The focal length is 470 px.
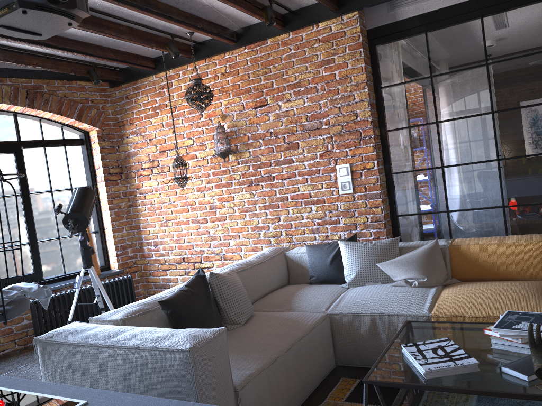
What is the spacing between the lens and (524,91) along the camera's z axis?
356 centimetres

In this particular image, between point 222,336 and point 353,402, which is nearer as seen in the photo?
point 222,336

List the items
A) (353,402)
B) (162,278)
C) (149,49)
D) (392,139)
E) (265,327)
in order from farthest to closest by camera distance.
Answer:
(162,278), (149,49), (392,139), (265,327), (353,402)

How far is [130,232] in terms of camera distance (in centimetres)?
541

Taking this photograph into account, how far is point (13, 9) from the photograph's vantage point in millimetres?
2092

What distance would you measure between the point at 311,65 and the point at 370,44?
53cm

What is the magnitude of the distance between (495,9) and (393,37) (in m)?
0.78

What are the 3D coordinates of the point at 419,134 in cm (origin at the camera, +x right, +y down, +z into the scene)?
(126, -61, 396)

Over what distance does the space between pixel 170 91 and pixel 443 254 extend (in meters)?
3.17

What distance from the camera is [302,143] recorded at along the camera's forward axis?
4.27 metres

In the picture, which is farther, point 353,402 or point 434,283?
point 434,283

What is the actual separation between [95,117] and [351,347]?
12.4 feet

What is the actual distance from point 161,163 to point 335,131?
2.03m

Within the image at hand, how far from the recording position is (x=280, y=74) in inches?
169

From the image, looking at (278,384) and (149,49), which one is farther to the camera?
(149,49)

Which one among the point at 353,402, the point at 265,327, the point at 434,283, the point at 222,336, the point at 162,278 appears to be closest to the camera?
the point at 222,336

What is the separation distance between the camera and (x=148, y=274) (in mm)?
5378

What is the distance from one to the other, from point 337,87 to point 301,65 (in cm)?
40

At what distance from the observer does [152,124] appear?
16.8 feet

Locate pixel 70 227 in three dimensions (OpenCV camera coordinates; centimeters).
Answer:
(-171, 18, 400)

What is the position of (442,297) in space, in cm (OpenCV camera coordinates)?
(108, 57, 295)

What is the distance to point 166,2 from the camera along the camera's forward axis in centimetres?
357

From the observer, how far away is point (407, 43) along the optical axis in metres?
3.93
